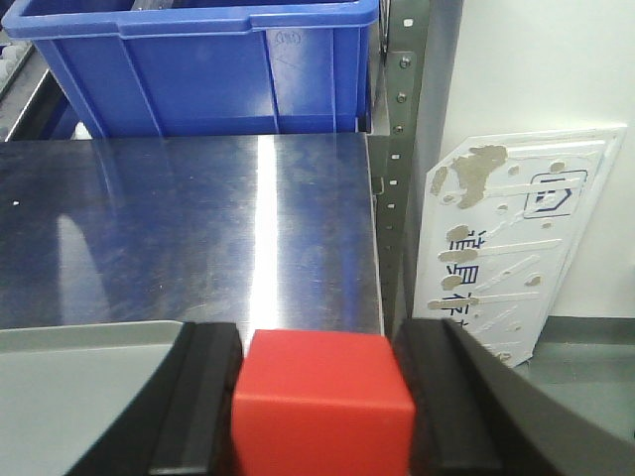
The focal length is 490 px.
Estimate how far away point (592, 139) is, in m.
0.817
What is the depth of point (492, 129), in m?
0.809
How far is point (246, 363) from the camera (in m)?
0.097
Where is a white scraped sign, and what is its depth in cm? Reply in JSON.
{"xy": [512, 197], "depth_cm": 87.8}
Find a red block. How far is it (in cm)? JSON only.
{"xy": [324, 407], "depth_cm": 8.6}
